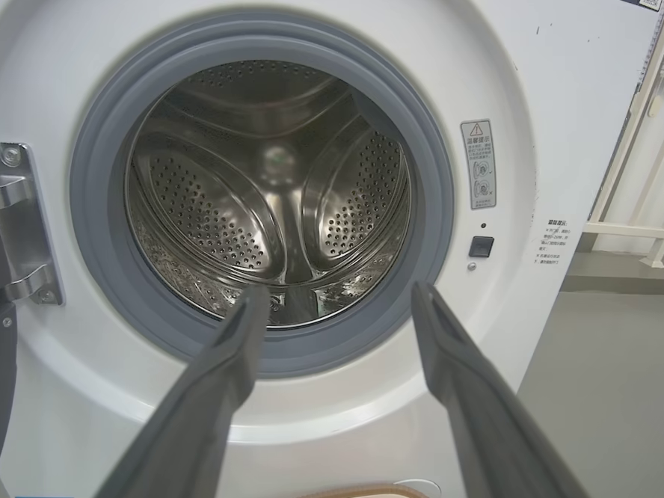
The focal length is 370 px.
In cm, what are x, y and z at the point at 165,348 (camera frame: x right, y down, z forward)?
(-16.1, 9.7, 36.0)

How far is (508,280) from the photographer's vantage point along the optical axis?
0.36m

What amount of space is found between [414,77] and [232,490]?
0.48 meters

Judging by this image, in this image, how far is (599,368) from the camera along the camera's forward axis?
91.7 centimetres

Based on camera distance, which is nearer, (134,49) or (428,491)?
(134,49)

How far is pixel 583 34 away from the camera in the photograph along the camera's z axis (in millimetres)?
265

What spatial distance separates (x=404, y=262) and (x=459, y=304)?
0.247 feet

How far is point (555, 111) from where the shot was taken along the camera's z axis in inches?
11.36

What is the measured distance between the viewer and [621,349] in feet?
3.24

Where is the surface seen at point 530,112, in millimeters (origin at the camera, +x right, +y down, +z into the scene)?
(161, -110, 286)

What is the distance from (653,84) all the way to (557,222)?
119.7 centimetres

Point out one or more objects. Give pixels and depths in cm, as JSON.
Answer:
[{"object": "hinge", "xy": [22, 220], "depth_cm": 28.0}]

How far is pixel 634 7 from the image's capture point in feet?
0.85

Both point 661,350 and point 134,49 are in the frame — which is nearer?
point 134,49

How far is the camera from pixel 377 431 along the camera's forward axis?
1.387ft

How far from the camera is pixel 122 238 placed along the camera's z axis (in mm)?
328

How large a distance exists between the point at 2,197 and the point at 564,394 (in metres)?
1.02

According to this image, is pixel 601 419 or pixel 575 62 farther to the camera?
pixel 601 419
